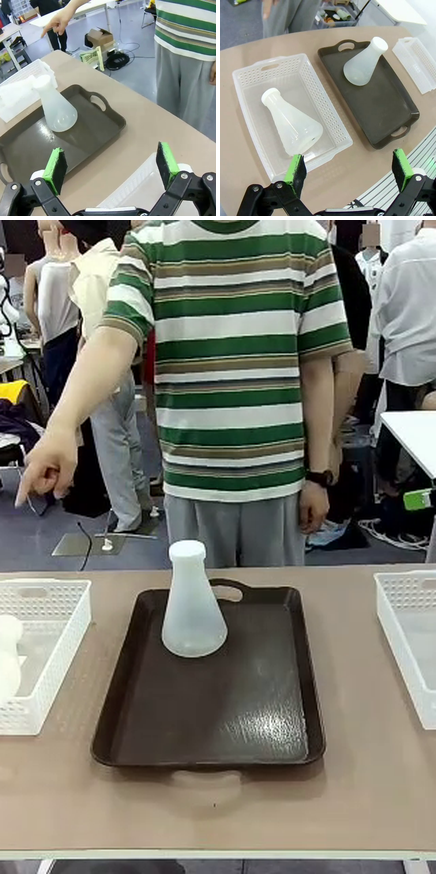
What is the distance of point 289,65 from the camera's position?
45.8cm

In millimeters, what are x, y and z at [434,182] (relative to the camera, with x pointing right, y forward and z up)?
(68, 81, -48)

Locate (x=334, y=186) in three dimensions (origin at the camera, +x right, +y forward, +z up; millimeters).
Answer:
(15, 402, -210)

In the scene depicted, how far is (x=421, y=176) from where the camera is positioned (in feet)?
0.283

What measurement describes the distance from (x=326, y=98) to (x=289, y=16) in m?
0.731

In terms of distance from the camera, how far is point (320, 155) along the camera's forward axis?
0.421 m

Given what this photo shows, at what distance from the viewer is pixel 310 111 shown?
1.529ft

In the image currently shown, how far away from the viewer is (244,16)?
1624 mm

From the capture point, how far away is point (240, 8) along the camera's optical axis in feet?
5.427

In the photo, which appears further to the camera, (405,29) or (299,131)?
(405,29)

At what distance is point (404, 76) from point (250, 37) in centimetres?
160.7

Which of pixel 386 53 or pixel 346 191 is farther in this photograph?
pixel 386 53

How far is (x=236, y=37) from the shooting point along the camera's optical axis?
58.37 inches

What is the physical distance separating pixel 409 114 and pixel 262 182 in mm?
562

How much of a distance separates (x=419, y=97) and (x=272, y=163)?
2.131 ft

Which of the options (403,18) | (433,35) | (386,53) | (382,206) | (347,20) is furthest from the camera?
(347,20)

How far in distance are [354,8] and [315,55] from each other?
2290mm

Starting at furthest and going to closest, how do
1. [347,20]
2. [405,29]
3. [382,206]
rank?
[347,20] > [405,29] > [382,206]

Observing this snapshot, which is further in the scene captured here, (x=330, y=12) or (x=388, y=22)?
(x=330, y=12)

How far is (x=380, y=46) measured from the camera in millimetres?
417

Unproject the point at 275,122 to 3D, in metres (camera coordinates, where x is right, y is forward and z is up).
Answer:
(-0.123, 0.367, -0.033)

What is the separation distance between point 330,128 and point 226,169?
299 mm

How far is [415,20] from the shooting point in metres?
1.073
